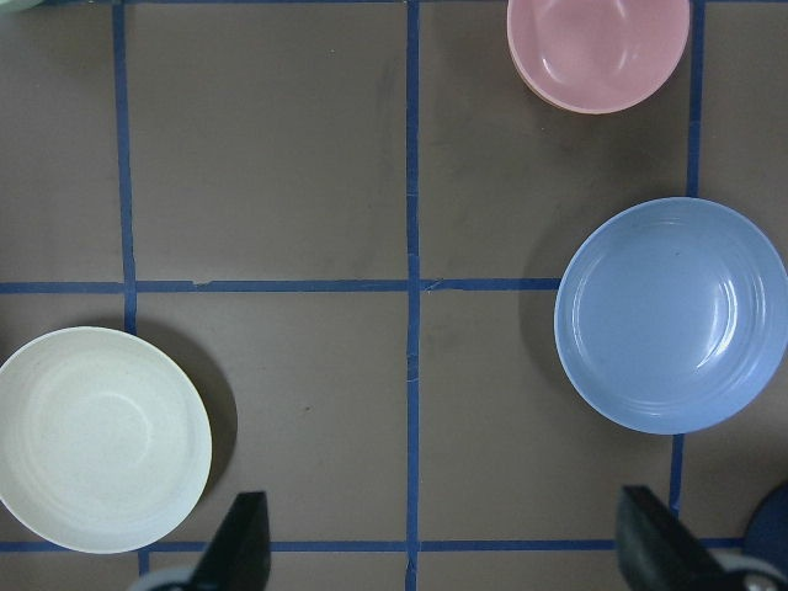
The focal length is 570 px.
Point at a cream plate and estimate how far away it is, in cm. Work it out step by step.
Position in the image: (99, 438)
Opposite edges: (106, 329), (106, 553)
Size in the image = 553 - 329 = 224 px
Actual size ≈ 20.2 cm
Distance = focal length · actual size / size in the image = 570 · 20.2 / 224 = 51.4 cm
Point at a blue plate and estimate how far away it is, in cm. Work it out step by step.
Position in the image: (671, 315)
Opposite edges: (671, 198), (671, 435)
Size in the image = 435 - 198 = 237 px
Actual size ≈ 20.1 cm
Distance = focal length · actual size / size in the image = 570 · 20.1 / 237 = 48.3 cm
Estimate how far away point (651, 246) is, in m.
0.490
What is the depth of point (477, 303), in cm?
50.1
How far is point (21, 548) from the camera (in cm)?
52.5
